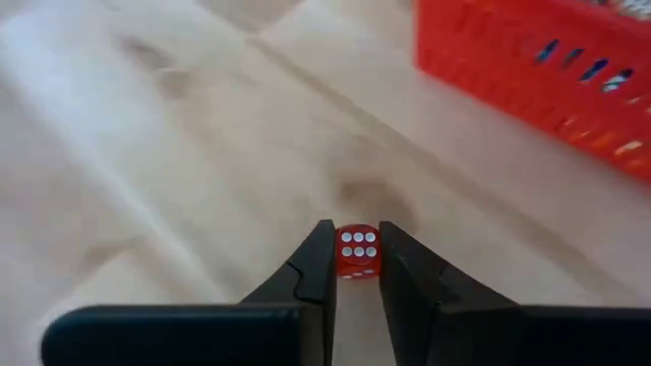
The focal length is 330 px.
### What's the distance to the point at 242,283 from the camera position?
About 11.1 cm from the camera.

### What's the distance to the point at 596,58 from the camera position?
About 9.5 cm from the camera.

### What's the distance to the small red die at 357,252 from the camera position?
About 9.8 cm from the camera.

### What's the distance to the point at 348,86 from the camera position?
About 14.8 cm from the camera.

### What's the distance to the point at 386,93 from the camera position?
About 14.7 cm from the camera.

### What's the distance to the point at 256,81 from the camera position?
About 14.9 cm from the camera.

